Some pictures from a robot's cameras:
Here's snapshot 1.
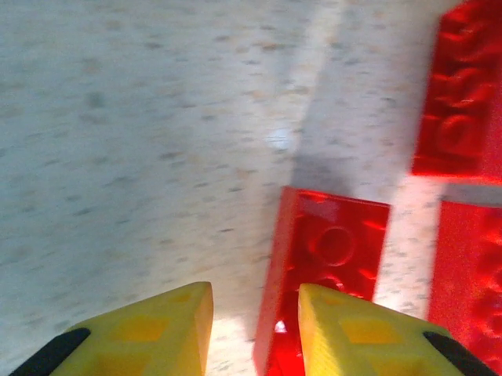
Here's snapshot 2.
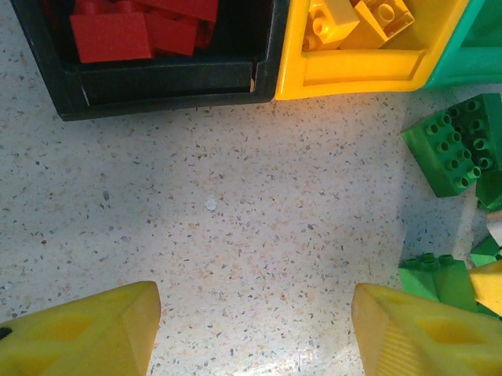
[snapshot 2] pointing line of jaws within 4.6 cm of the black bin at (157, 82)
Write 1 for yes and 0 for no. 0
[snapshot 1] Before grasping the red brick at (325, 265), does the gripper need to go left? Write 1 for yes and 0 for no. 0
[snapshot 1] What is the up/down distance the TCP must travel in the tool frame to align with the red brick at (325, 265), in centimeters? up 0.9 cm
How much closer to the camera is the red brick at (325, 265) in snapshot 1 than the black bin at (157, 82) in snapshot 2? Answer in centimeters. 6.9 cm
